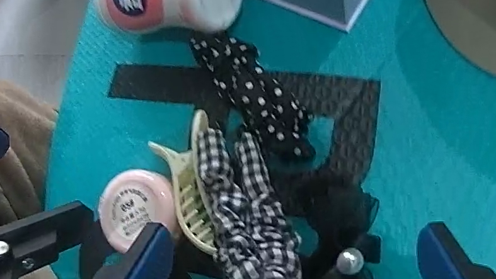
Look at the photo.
Prompt: If a box is put right beside the black bow on its right-hand side in the picture, is it horizontally closer to the polka-dot scrunchie located at (254,91) than the black bow is? Return JSON.
Response: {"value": "no"}

Prompt: Is the right half of the image free of the black bow? Return JSON.
Response: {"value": "no"}

Prompt: Would turning the camera to the left make the round pink tin located at (137,207) drift toward the edge of the frame? Return JSON.
Response: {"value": "no"}

